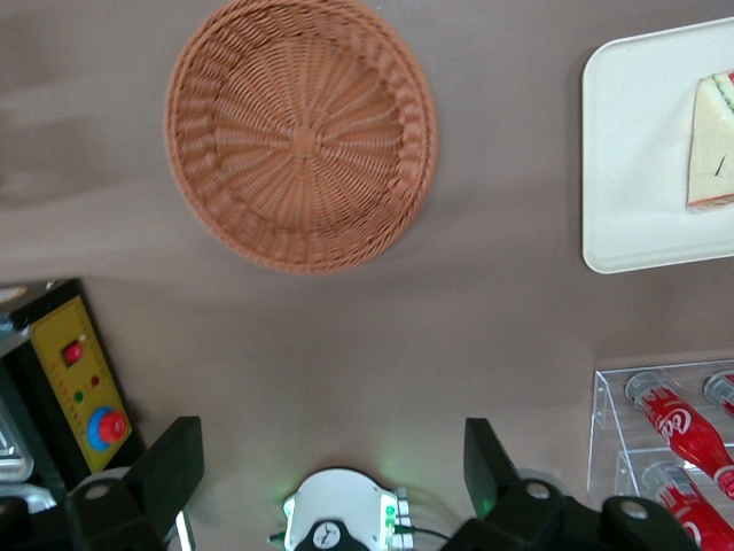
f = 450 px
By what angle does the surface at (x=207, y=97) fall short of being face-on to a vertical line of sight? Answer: 56 degrees
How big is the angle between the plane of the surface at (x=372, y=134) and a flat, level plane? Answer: 2 degrees
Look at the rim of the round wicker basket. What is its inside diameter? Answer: 27 cm
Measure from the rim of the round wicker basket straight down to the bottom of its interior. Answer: 5 cm
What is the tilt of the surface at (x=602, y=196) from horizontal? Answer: 0 degrees
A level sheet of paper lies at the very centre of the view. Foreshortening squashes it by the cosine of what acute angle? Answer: 22 degrees
